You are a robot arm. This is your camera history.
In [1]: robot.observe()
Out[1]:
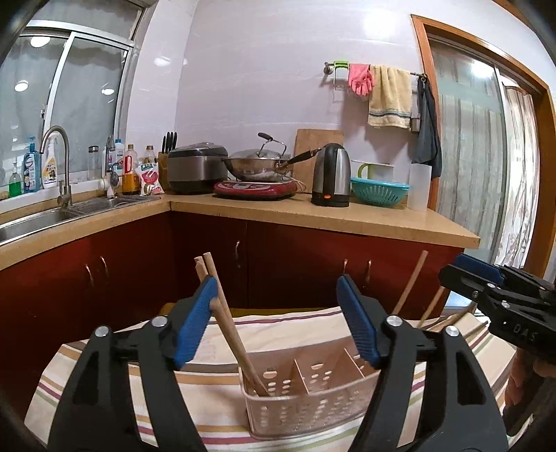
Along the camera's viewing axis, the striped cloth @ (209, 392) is 9 inches out.
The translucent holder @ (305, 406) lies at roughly 6 inches from the camera.
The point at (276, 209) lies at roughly 26 inches from the camera.
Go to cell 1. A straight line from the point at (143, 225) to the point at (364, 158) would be 42 inches long.
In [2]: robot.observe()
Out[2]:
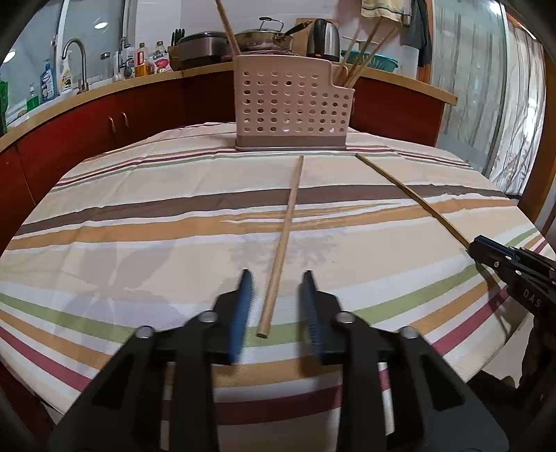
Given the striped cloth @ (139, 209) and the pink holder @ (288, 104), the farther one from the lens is the pink holder.
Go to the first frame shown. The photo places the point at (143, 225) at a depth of 26 inches.
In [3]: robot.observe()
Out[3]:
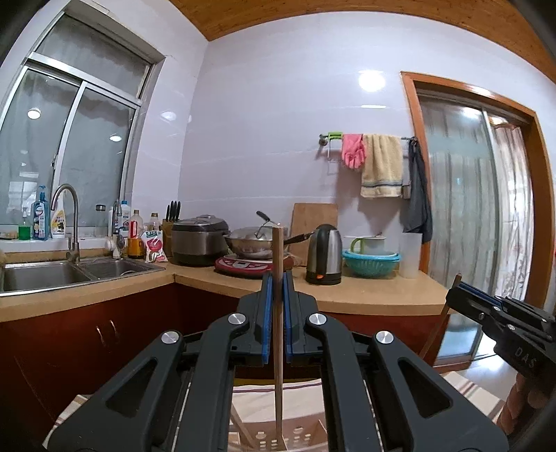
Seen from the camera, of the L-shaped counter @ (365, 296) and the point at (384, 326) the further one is the L-shaped counter @ (365, 296).
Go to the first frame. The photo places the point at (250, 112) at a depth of 46 inches.
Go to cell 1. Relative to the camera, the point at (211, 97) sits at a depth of 48 inches.
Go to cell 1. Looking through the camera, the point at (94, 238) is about 18 inches away.
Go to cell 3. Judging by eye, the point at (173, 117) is 55 inches from the camera.
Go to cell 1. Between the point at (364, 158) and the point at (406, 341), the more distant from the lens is the point at (364, 158).
